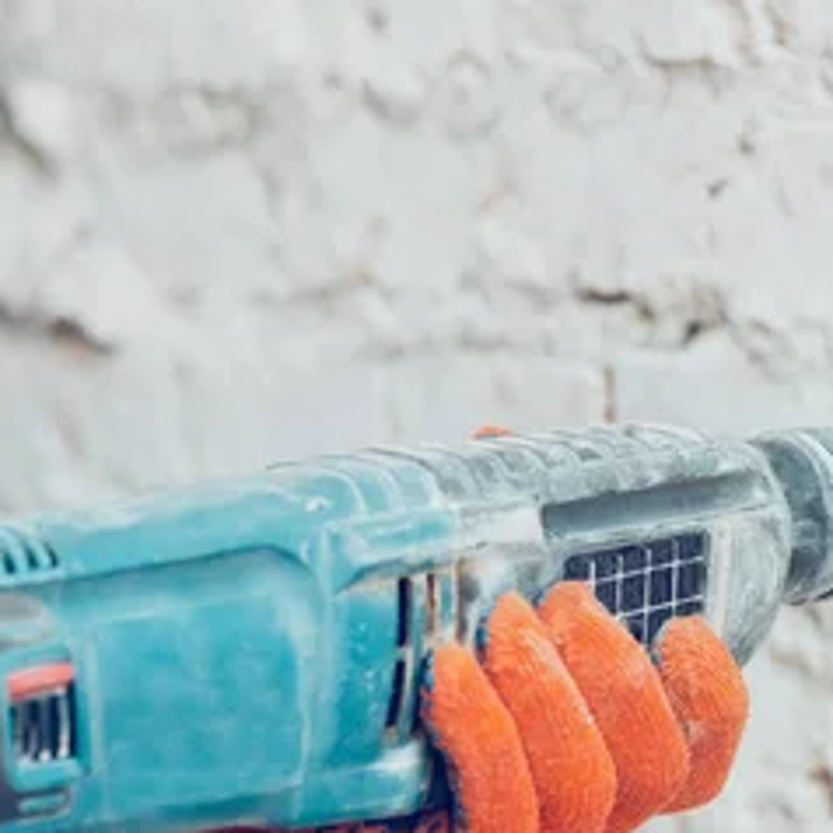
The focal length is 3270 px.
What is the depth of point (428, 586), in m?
0.926
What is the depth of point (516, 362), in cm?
124.7
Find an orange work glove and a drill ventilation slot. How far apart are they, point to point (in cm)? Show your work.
Orange work glove: pixel (498, 824), depth ≈ 93.1 cm
Drill ventilation slot: pixel (411, 652), depth ≈ 92.8 cm
Gap across the image ≈ 5.5 cm
Depth gap = 93.1 − 92.8 = 0.3 cm
Straight-line distance = √(gap across the image² + depth gap²) = √(5.5² + 0.3²) = 5.5 cm
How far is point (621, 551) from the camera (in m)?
0.964
